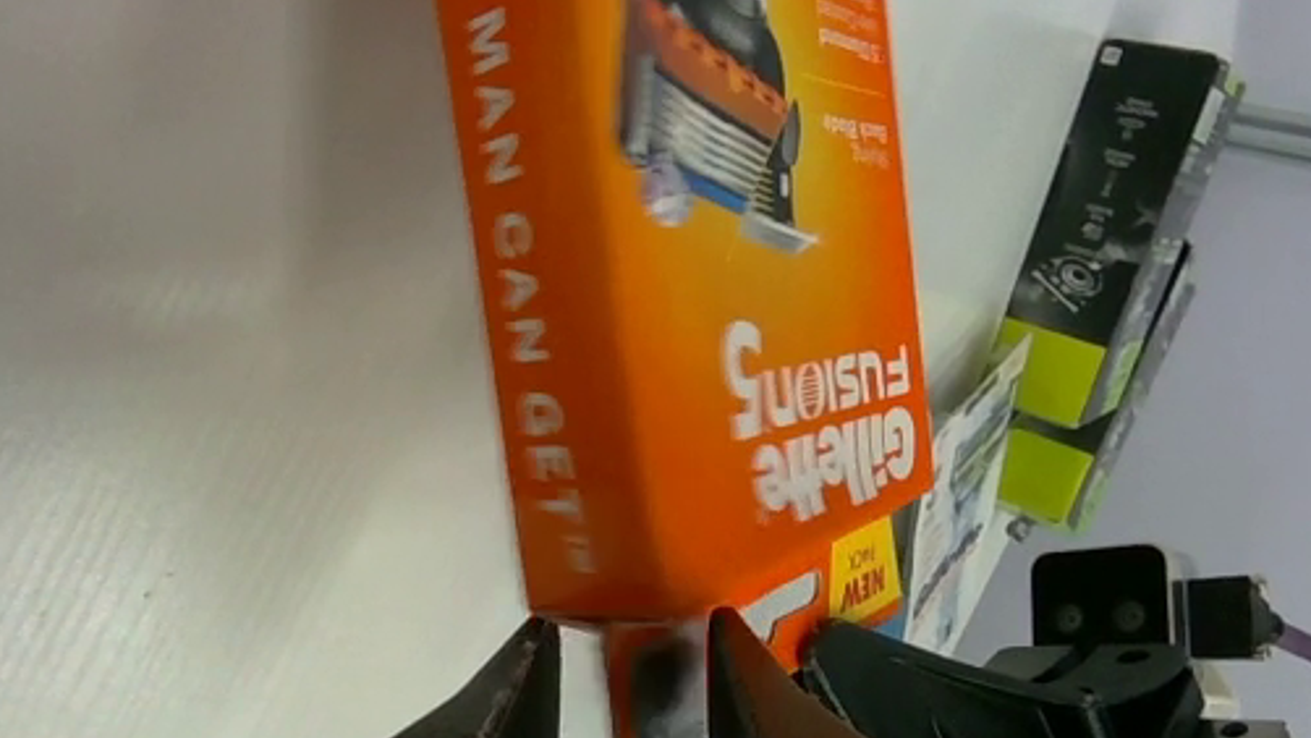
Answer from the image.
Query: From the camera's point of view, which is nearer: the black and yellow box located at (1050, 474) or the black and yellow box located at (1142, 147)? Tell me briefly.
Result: It looks like the black and yellow box located at (1142, 147) is nearer.
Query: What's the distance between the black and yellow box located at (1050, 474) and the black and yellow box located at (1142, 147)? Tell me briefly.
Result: Best guess: 20.1 centimetres.
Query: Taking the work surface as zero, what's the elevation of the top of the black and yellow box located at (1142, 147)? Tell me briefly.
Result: Its top is 5.5 centimetres up.
